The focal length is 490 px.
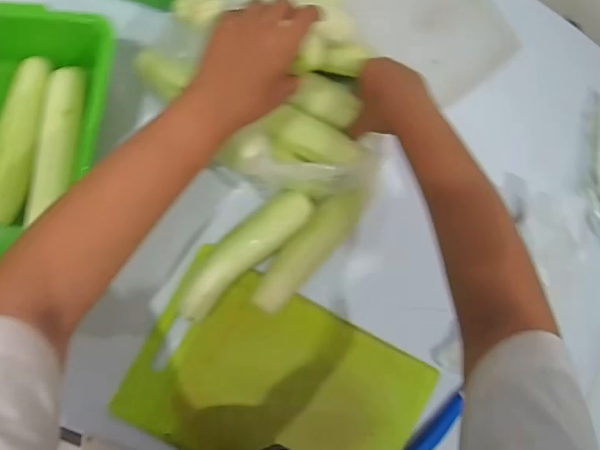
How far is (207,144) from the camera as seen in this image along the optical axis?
0.359m

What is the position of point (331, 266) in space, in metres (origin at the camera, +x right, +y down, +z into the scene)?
(0.036, 0.044, 0.535)

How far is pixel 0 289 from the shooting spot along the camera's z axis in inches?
10.21

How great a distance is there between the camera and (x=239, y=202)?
527mm

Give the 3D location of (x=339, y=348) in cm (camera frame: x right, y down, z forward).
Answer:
(4.8, 13.3, 52.2)

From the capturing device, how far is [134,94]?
1.666 feet

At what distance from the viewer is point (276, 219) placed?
1.575 ft

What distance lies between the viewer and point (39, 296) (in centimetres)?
26.7

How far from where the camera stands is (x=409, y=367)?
54.1cm

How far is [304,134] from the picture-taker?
1.675ft

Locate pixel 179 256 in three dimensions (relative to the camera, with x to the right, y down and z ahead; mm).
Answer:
(-125, 33, 496)

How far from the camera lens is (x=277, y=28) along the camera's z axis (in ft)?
1.226
